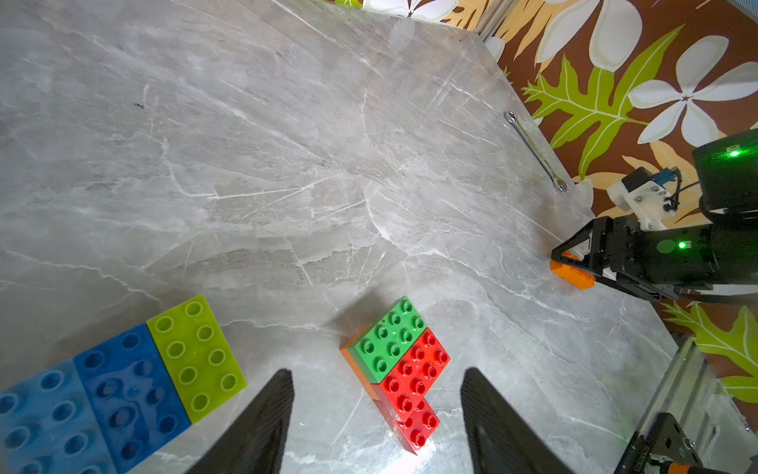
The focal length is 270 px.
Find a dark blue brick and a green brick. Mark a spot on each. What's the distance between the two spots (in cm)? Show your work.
Dark blue brick: pixel (140, 415), depth ≈ 14.2 cm
Green brick: pixel (185, 331), depth ≈ 16.6 cm
Offset in the image plane ≈ 3.5 cm
Depth offset = 16.6 - 14.2 = 2.4 cm
Total distance = √(offset in the image plane² + depth offset²) = √(3.5² + 2.4²) = 4.2 cm
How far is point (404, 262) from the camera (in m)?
0.297
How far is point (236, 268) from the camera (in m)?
0.226
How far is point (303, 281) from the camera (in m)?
0.245
